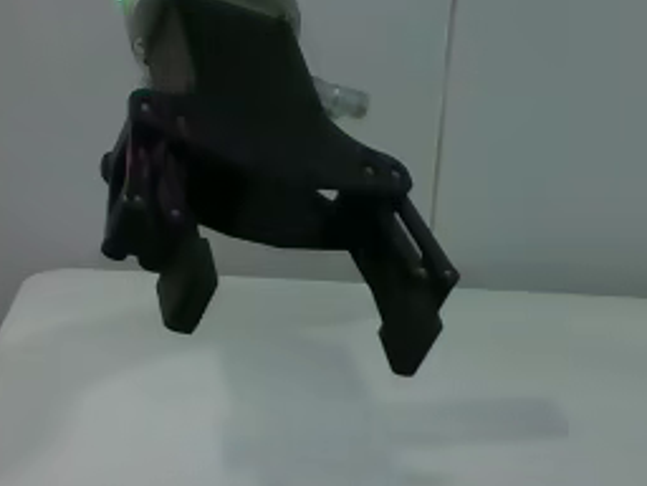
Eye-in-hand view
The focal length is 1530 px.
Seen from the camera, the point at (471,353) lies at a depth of 29.5 inches.
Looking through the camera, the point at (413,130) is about 32.8 inches away.
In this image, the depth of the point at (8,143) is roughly 32.2 inches.
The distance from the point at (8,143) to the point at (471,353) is 10.6 inches.
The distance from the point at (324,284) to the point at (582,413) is 7.3 inches.
